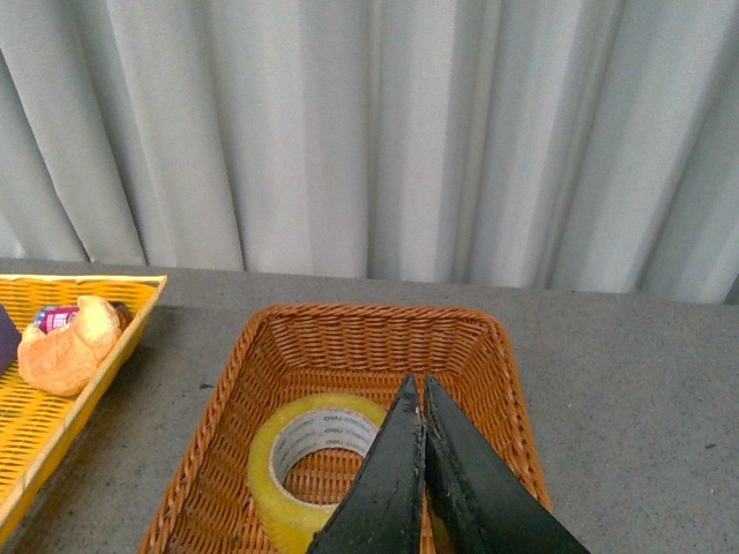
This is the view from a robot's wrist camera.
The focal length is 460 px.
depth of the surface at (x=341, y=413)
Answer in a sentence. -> That's 0.35 meters.
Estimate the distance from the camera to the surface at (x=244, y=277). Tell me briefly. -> About 0.62 meters from the camera.
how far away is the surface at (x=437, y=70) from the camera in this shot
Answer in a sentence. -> The depth is 0.47 meters.
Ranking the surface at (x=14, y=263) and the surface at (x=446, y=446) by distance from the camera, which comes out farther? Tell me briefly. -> The surface at (x=14, y=263), I'd say.
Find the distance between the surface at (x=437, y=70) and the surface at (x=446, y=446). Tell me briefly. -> Straight line: 0.47 meters.
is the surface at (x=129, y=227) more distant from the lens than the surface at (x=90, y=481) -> Yes.
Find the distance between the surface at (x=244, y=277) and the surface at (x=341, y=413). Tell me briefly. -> Somewhere around 0.33 meters.
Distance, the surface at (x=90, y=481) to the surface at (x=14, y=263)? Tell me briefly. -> 0.44 meters or so.
